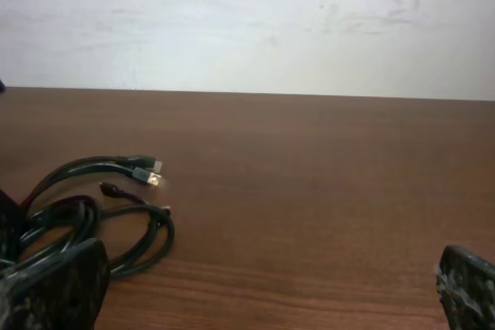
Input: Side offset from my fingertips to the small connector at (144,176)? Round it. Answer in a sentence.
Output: In the left-right direction, the small connector at (144,176) is displaced from the claw by 6 in left.
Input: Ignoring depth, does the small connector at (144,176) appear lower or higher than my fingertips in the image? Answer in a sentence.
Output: In the image, the small connector at (144,176) appears higher than the fingertips.
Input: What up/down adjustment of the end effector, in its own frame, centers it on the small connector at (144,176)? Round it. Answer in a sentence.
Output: In the gripper's frame, the vertical correction needed to align with the small connector at (144,176) is 5 in down.
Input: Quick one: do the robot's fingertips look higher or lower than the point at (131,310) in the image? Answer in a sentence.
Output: The robot's fingertips are higher in the image.
